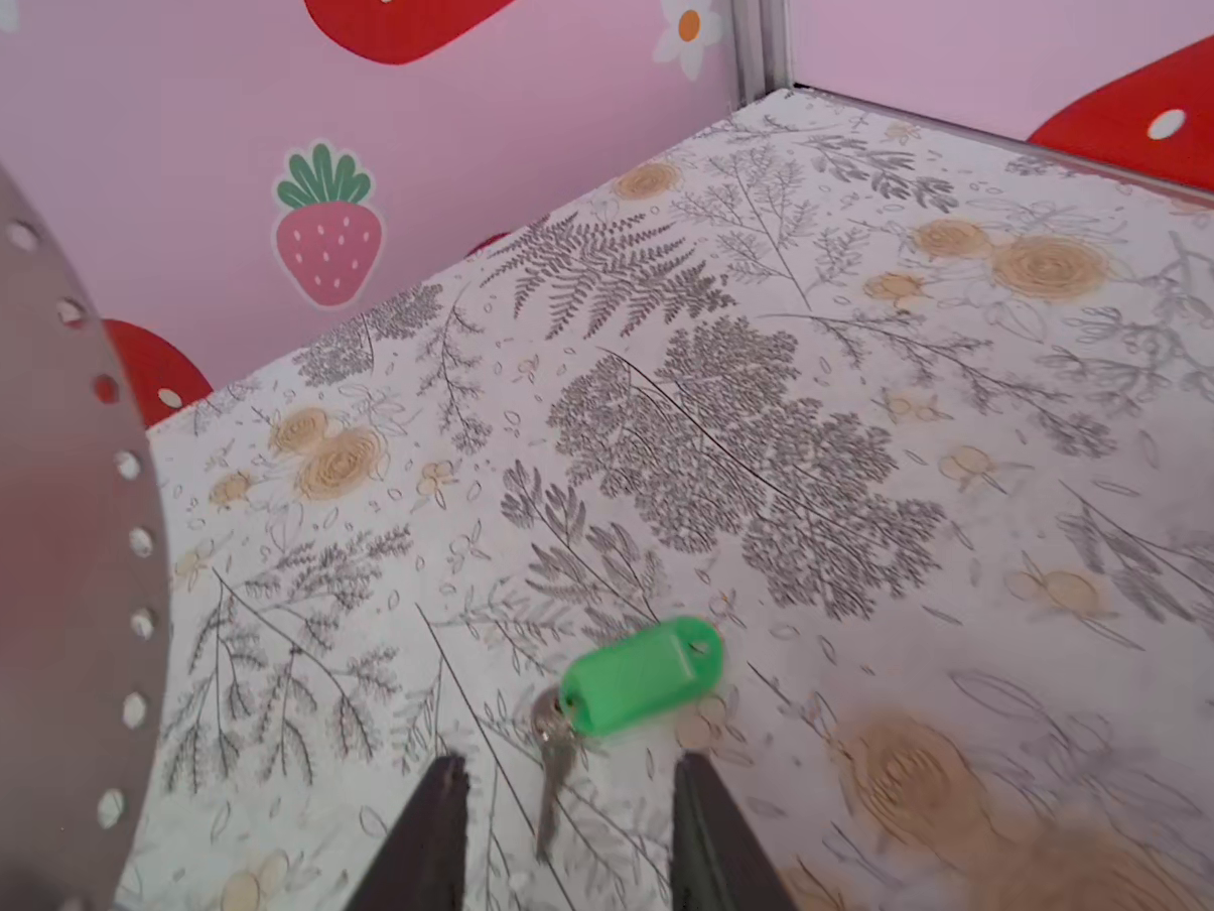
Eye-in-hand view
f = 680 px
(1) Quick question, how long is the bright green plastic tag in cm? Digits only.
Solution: 4.9
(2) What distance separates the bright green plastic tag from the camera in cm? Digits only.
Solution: 19.5
